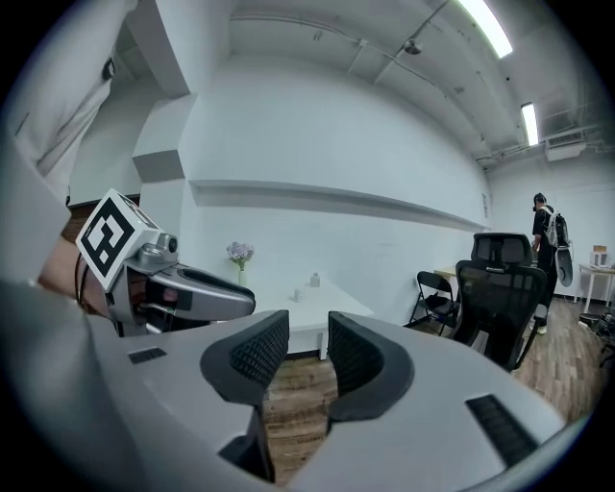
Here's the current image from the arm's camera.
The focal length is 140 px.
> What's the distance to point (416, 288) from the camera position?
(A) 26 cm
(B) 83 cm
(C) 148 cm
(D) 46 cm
C
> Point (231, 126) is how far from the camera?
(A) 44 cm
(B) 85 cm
B
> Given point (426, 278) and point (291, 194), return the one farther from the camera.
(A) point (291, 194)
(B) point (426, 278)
B
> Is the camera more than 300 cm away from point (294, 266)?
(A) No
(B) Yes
A
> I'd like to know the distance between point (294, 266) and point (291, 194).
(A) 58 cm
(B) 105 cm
A
